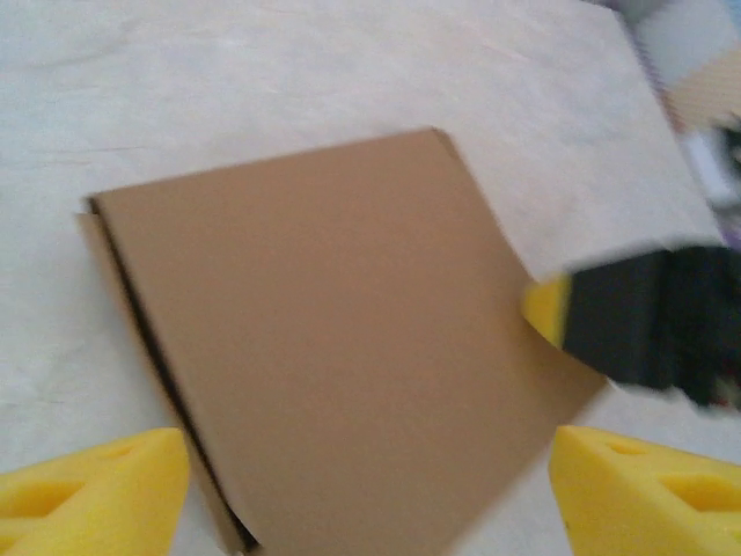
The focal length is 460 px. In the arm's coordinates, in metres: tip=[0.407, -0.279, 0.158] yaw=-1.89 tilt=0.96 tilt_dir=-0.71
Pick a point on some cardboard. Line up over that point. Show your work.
Cardboard: at (353, 371)
Spot straight below the gripper: (256, 461)
Offset right in the picture ≈ 0.037 m
Offset up in the picture ≈ 0.034 m
Picture right, in the arm's axes = (cos(yaw), sin(yaw)) = (cos(-1.89), sin(-1.89)) = (-0.314, -0.949)
Picture up, in the arm's axes = (-sin(yaw), cos(yaw)) = (0.949, -0.314)
Move = offset right × picture right + offset up × picture up = 0.037 × (-0.314, -0.949) + 0.034 × (0.949, -0.314) = (0.021, -0.046) m
Target = tip + move = (0.407, -0.279) + (0.021, -0.046) = (0.428, -0.325) m
Distance to move = √(0.021² + (-0.046)²) = 0.051 m
Lined up before the move (within 0.02 m)? 0.051 ≥ 0.02, so no
